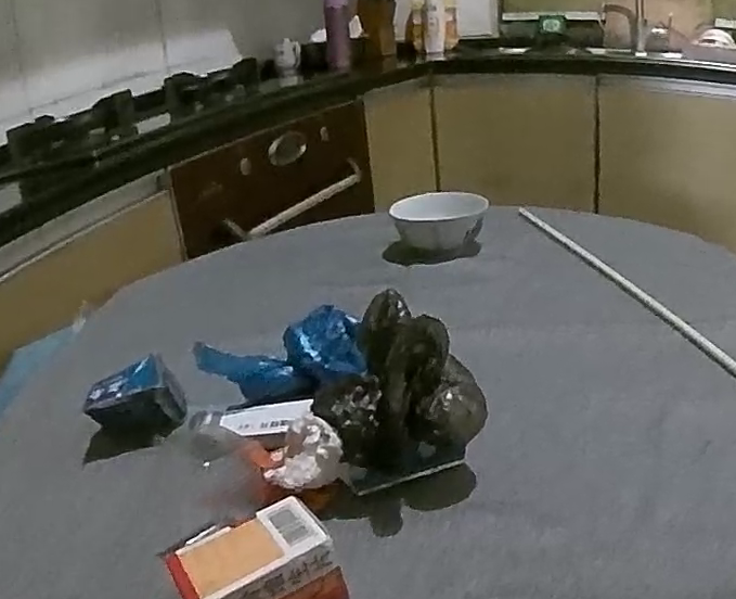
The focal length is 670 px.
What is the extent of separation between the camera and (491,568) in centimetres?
34.1

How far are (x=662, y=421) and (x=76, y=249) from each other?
687mm

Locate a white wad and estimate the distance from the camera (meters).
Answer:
(308, 455), 0.388 meters

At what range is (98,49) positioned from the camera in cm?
141.0

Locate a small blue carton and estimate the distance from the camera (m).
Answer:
(134,394), 0.493 m

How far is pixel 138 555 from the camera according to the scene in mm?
392

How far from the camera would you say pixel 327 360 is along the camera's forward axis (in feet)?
1.659

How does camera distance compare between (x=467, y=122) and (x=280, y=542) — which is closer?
(x=280, y=542)

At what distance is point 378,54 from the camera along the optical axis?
208.7cm

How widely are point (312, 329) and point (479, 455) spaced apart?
0.544 feet

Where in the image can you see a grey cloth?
(622, 542)

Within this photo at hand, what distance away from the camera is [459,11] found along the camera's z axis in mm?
2101

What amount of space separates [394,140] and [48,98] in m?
0.804

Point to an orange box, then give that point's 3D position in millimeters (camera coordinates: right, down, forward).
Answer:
[259,580], at (-56, 134, 302)

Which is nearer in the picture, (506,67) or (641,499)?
(641,499)

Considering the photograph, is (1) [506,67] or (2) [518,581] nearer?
(2) [518,581]

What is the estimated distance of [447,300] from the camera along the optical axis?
674 mm

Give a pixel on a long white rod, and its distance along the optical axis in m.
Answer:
[661, 311], 0.594 m

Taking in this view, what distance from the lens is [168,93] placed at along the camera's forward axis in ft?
4.312

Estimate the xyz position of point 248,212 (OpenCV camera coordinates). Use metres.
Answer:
(-0.195, -0.146, 1.077)

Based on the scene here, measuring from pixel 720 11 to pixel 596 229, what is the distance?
1471 mm

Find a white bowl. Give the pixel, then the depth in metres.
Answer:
[438, 216], 0.818 metres

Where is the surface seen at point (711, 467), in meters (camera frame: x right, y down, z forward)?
(0.226, 0.105, 0.387)
